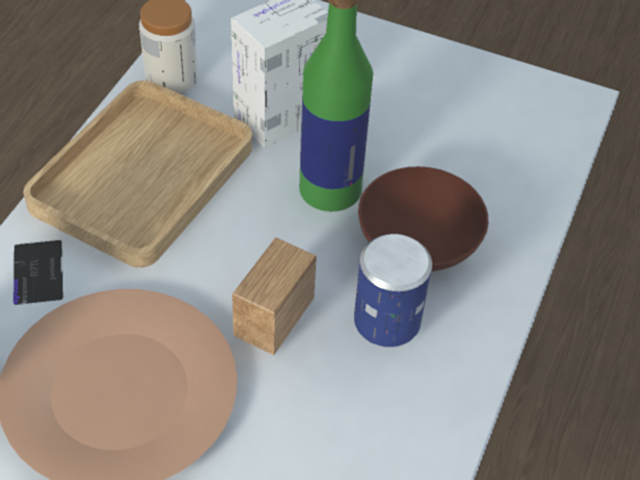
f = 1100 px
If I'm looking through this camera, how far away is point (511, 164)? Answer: 137 centimeters
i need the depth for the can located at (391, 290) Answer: 111 centimeters
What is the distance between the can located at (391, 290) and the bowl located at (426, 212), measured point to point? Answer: 22 centimeters
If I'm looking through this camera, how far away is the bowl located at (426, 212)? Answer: 131 centimeters
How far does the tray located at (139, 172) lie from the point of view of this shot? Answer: 133 centimeters
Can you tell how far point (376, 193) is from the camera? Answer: 129 centimeters
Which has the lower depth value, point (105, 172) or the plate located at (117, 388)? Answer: The plate located at (117, 388)
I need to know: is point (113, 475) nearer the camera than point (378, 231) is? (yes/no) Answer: Yes
